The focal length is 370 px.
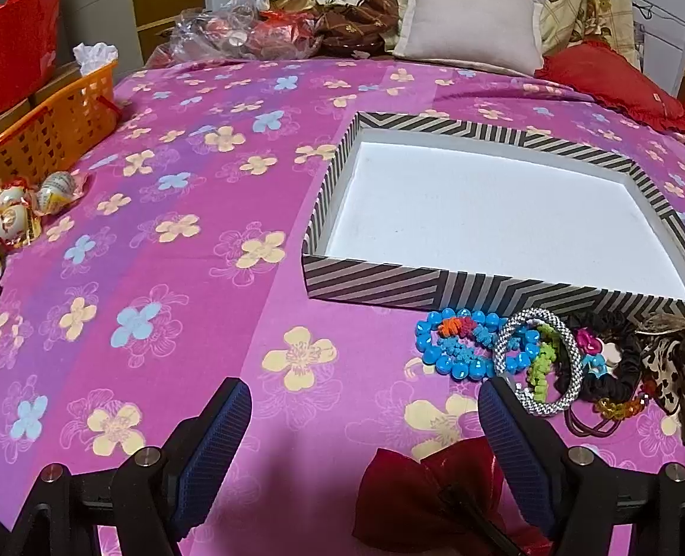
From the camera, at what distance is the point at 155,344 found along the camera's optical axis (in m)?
0.209

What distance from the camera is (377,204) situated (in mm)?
294

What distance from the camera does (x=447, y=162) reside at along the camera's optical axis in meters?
0.341

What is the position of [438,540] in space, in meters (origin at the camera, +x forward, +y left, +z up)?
(0.124, -0.040, -0.114)

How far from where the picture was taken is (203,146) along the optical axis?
0.380m

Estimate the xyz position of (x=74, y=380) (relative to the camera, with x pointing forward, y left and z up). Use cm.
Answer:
(18.9, 18.0, -6.6)

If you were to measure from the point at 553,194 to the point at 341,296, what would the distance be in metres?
0.239

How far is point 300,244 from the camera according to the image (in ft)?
0.875

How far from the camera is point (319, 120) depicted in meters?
0.417

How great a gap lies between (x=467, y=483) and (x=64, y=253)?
0.372m

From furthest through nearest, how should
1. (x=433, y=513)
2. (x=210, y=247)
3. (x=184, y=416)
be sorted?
(x=210, y=247) > (x=184, y=416) > (x=433, y=513)

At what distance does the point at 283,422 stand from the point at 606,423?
0.182 m

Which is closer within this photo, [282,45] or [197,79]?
[197,79]

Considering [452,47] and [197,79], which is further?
[452,47]

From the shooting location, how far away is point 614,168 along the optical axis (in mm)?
320

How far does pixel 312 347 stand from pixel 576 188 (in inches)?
12.33

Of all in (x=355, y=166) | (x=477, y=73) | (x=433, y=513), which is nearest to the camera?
(x=433, y=513)

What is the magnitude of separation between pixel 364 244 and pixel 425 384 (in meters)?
0.114

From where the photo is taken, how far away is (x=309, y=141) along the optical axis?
38.4cm

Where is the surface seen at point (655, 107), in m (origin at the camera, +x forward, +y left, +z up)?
(0.502, -0.663, 0.378)

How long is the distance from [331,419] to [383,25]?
94.7cm

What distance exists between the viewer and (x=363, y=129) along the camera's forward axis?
363mm

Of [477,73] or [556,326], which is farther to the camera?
[477,73]
